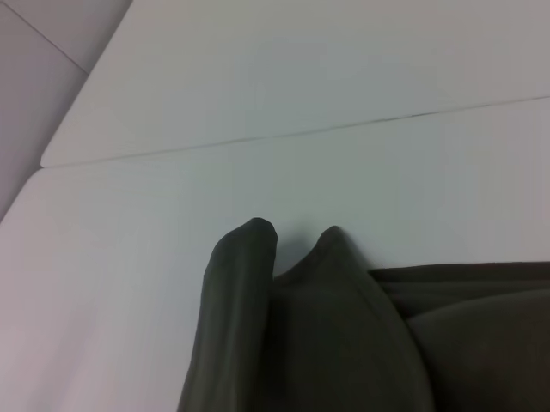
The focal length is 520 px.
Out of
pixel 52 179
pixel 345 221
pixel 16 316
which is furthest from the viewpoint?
pixel 52 179

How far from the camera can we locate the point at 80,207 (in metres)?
0.604

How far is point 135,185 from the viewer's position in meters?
0.556

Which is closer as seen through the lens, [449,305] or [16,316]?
[449,305]

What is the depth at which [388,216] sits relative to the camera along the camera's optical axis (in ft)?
1.092

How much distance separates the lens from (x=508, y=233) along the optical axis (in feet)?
0.920

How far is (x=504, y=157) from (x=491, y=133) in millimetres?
21

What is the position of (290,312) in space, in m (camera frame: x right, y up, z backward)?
(0.007, -0.065, -0.322)

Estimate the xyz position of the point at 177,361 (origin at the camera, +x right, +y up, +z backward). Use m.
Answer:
(-0.073, -0.110, -0.375)

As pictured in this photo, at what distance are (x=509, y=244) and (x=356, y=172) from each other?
123mm

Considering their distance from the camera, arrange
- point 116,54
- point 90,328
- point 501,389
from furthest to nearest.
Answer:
point 116,54
point 90,328
point 501,389

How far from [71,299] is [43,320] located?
0.134 ft

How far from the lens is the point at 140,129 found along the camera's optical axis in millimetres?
621

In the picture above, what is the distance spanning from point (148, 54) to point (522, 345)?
631 mm

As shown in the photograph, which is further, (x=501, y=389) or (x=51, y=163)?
(x=51, y=163)

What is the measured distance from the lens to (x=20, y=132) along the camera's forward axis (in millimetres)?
756

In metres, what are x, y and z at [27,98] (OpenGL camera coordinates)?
(-0.367, 0.159, -0.764)

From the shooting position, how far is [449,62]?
375mm

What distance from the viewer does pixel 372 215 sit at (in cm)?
34.1

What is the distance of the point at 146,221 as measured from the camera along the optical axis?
0.503 metres

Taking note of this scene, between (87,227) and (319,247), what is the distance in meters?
0.321

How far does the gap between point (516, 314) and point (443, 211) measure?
0.080 m
